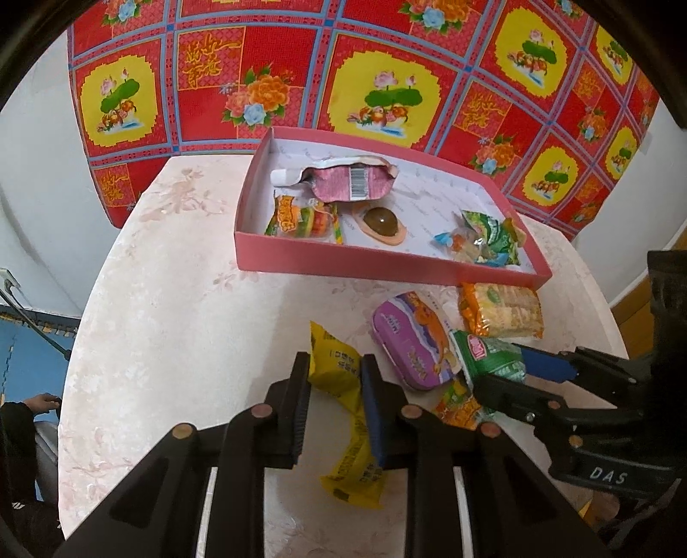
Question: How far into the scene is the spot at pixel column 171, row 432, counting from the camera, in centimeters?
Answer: approx. 6.2 cm

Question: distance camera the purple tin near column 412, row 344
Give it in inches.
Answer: approx. 5.4 in

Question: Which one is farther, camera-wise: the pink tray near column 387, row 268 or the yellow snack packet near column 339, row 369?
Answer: the pink tray

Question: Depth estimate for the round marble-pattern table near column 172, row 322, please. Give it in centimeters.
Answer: approx. 13.0 cm

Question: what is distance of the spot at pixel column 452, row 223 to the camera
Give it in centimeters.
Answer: approx. 24.3 cm

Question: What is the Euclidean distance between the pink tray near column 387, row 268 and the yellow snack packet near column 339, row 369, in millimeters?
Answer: approx. 81 mm

